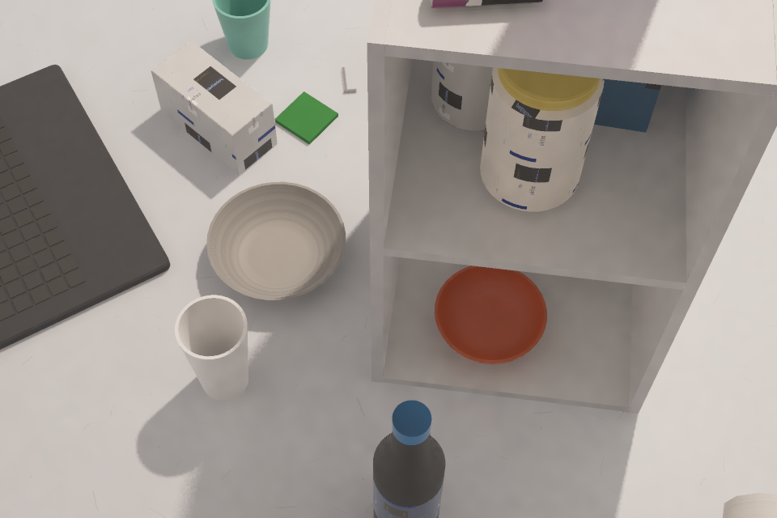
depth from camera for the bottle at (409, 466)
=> 0.92 meters
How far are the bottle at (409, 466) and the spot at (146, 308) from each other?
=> 0.39 meters
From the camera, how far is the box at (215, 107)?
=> 1.23 meters
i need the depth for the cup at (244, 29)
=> 1.31 meters
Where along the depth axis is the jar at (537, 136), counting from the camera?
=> 0.86 meters
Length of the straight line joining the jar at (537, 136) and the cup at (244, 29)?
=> 0.55 meters
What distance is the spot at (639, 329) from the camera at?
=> 1.12 meters
